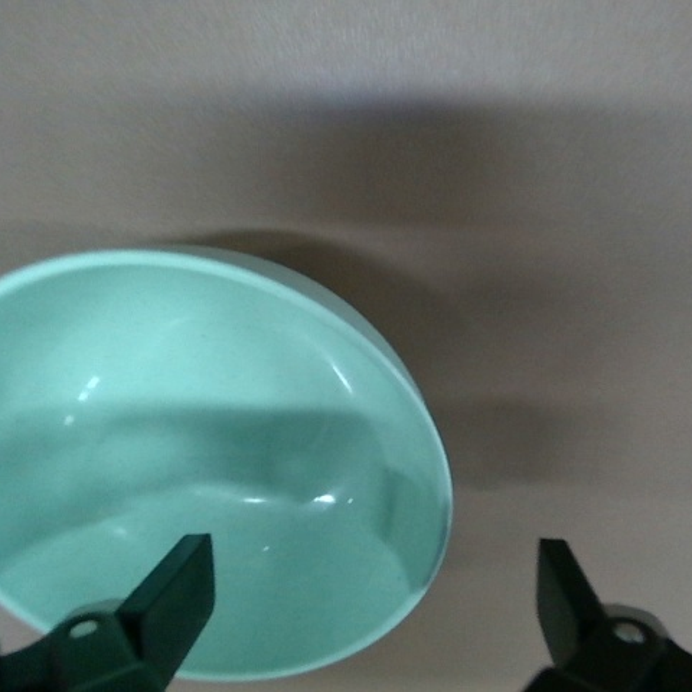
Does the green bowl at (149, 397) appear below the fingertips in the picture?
no
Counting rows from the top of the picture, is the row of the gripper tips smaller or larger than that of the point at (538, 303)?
larger
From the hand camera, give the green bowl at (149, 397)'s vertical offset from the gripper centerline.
1.7 inches up
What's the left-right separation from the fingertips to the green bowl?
2.9 inches left
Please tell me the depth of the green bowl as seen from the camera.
7.0 inches
